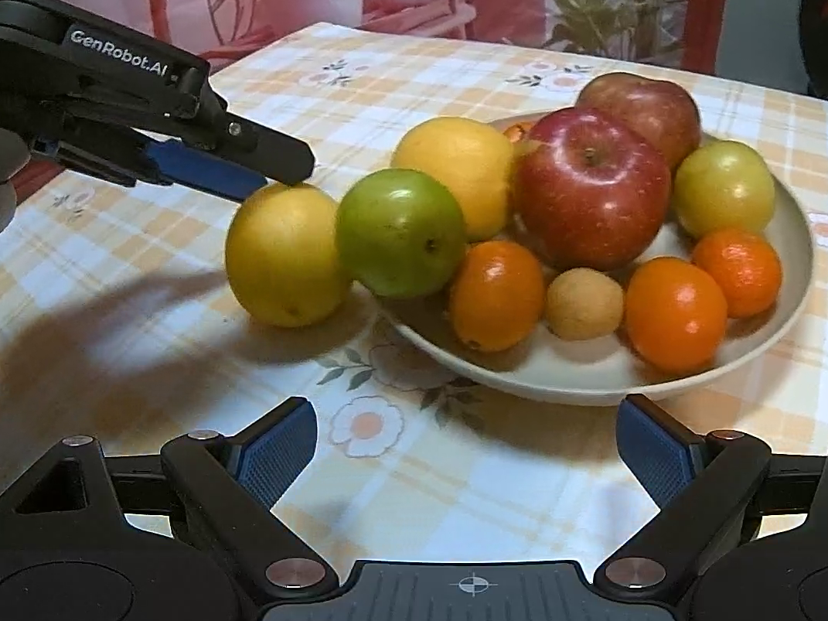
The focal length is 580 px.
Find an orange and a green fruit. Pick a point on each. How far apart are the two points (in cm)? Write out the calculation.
Orange: at (676, 315), depth: about 18.2 cm
Green fruit: at (400, 232), depth: about 18.9 cm
Gap across the image: about 9.5 cm
Depth gap = 18.9 - 18.2 = 0.7 cm
Straight-line distance = sqrt(gap across the image^2 + depth gap^2) = sqrt(9.5^2 + 0.7^2) = 9.5 cm
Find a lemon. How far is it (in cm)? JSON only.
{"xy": [465, 155], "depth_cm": 23.8}
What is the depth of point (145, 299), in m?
0.266
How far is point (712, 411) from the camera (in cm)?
18.6
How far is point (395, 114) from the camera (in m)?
0.396
